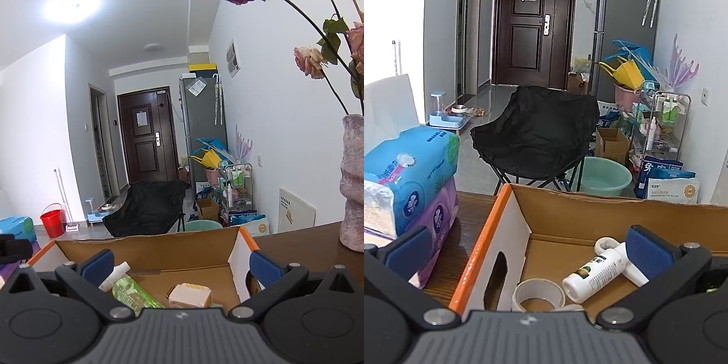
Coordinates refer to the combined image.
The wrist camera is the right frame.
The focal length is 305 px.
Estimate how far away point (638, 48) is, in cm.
216.1
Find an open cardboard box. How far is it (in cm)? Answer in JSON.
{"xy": [633, 214], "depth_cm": 30.6}
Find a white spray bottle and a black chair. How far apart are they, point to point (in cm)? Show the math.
White spray bottle: pixel (594, 275), depth ≈ 24.9 cm
Black chair: pixel (536, 134), depth ≈ 152.0 cm
Gap across the image ≈ 20.3 cm
Depth gap = 152.0 - 24.9 = 127.1 cm
Straight-line distance = √(gap across the image² + depth gap²) = √(20.3² + 127.1²) = 128.7 cm
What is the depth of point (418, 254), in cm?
11.7
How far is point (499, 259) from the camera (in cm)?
24.4
